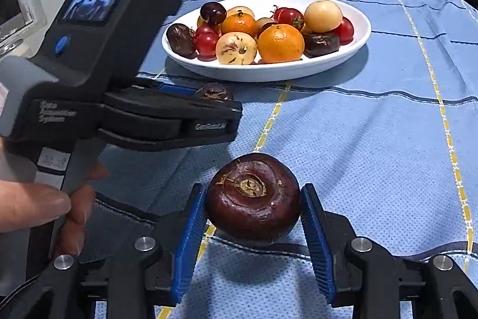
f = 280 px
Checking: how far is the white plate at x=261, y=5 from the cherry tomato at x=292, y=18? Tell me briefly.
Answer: Roughly 0.158 m.
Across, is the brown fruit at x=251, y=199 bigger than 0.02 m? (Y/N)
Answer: Y
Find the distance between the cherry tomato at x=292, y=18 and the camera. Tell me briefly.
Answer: It's roughly 0.285 m from the lens.
